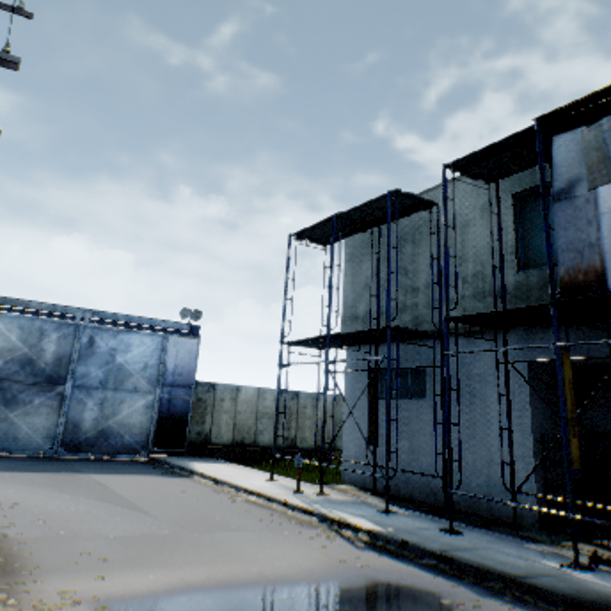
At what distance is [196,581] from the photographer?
9.02m

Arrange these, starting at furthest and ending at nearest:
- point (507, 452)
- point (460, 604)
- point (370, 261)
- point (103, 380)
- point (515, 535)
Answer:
point (103, 380) > point (370, 261) > point (507, 452) > point (515, 535) > point (460, 604)

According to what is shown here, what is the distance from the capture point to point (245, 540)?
12.1 m

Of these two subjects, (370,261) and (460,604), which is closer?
(460,604)

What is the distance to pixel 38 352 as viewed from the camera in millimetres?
25337

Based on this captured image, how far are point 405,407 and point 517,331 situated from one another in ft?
16.8

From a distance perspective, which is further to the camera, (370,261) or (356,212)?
(370,261)

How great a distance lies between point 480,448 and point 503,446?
82 centimetres

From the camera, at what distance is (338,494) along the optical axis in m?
18.7

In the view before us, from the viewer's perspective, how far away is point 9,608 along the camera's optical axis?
7.22 meters

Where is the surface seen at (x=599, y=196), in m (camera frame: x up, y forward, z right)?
(2.25, 11.39, 5.89)

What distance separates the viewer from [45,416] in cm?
2535

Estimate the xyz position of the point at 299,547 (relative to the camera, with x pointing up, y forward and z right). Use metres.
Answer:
(-4.48, 11.84, -0.15)

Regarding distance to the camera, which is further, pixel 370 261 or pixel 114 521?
pixel 370 261

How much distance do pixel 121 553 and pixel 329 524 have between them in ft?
18.2

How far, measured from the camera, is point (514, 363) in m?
15.3

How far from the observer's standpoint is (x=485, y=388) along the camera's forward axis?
17043 millimetres

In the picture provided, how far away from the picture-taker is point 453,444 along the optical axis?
17870 millimetres

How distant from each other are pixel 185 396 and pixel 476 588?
20.4 m

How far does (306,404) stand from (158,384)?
331 inches

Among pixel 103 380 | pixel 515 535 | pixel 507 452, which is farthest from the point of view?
pixel 103 380

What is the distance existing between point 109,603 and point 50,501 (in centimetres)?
771

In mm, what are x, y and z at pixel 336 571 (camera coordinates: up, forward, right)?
(-4255, 10347, 489)
